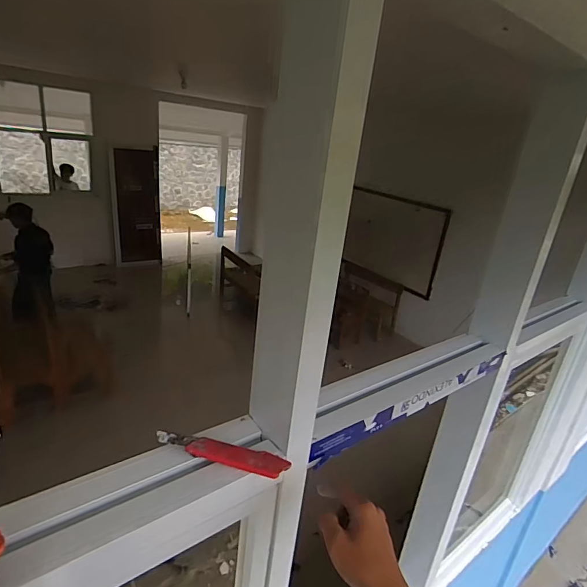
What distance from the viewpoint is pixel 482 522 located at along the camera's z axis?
147.7 centimetres

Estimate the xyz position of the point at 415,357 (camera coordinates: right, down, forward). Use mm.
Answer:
(319, 167, 1037)

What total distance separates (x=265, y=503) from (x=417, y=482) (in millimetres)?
776

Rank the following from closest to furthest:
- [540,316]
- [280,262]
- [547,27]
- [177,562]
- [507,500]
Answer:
1. [280,262]
2. [547,27]
3. [540,316]
4. [507,500]
5. [177,562]

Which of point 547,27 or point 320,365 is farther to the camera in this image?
point 547,27

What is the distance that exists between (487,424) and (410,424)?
0.218 meters

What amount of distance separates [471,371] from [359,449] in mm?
641

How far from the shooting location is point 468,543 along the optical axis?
1327mm

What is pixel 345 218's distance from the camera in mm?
456

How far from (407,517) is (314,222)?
3.711 ft

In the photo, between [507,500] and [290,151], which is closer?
[290,151]

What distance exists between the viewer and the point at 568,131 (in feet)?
2.449

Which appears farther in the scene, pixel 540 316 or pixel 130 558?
pixel 540 316

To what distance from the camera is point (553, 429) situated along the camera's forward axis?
1.499 metres

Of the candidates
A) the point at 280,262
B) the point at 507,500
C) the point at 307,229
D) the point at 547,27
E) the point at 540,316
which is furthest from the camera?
the point at 507,500

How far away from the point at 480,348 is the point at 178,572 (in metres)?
2.190

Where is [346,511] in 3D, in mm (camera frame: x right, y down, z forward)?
(64, 262, 485)

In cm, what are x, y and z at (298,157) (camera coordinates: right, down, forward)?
(0.6, -15.6, 45.9)

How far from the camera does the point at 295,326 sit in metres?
0.496

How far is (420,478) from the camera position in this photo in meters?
1.177

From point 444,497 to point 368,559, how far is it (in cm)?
82.3

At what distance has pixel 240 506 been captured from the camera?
571mm

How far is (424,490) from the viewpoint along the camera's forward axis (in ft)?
3.855
